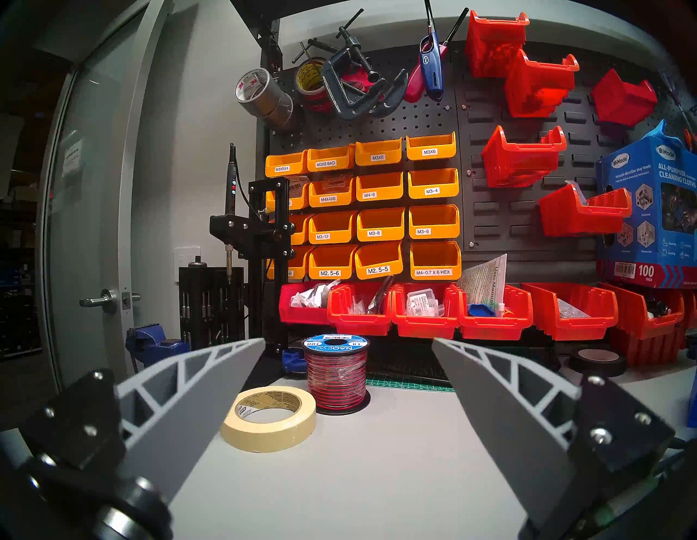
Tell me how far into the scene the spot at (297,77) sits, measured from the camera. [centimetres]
54.2 cm
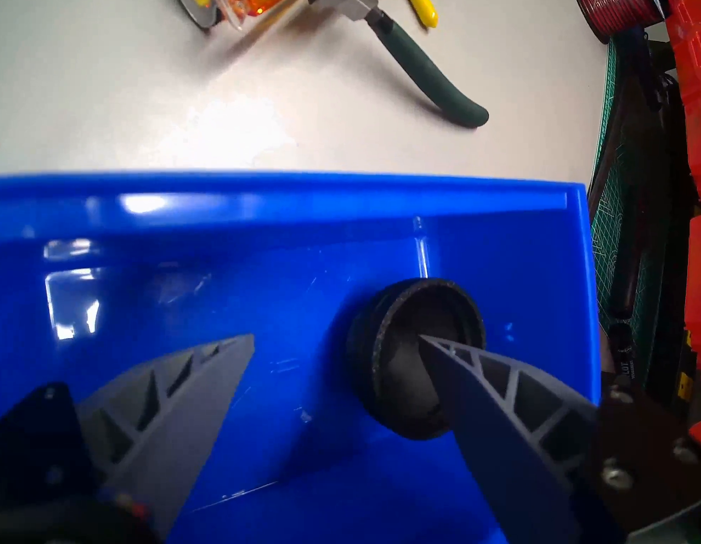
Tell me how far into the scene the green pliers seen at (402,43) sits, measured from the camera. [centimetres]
13.9 cm
